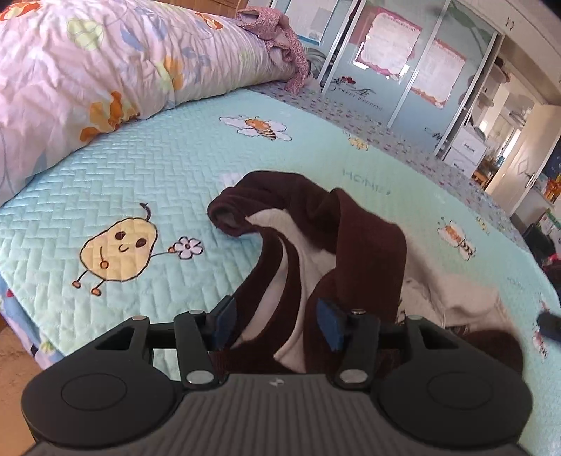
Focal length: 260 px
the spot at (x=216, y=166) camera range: 15.9 inches.
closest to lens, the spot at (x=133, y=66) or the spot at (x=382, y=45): The spot at (x=133, y=66).
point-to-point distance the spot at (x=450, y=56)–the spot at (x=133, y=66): 96.9 inches.
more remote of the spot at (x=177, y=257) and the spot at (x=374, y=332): The spot at (x=177, y=257).
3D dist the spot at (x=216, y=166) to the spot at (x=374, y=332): 14.9 inches.
